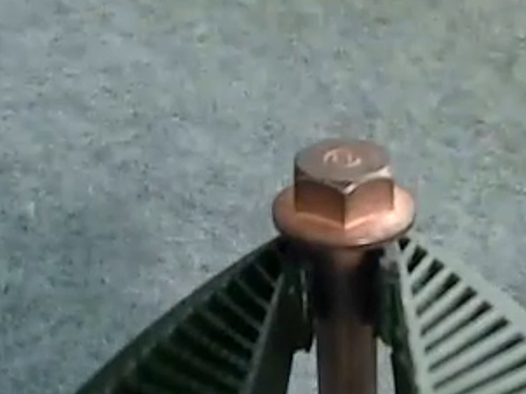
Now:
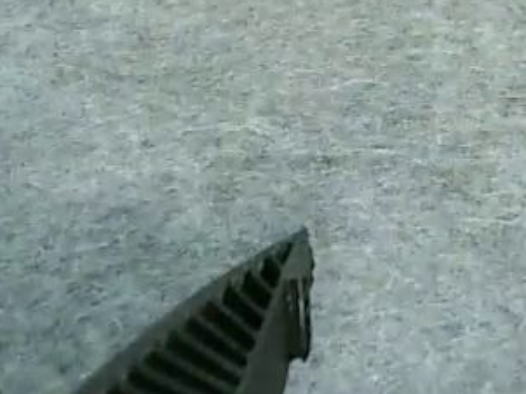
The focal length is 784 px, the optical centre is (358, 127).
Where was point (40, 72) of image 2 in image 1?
[129, 185]
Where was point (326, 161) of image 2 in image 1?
hidden
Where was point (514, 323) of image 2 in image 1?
out of view
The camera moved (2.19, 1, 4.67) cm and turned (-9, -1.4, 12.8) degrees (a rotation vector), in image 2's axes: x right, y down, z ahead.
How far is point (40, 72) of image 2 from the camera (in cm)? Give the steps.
Same point in image 1: (129, 185)
Lens distortion: small
Corrected for the turn = (129, 185) rotated by (9, 1.4, -12.8) degrees = (155, 109)
Shift in x = 155 - 40 = 115 px
Pixels from centre = 155 - 358 = -203 px
Depth = (focal length * move right - pixels from centre * move ahead) / shift = (784 * 2.19 - (-203) * 4.67) / 115 = (1716.96 - (-948.01)) / 115 = 2664.97 / 115 = 23.2 cm
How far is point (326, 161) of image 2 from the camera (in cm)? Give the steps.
Same point in image 1: hidden, so can't triangulate
Depth by eye ~ 22.0 cm
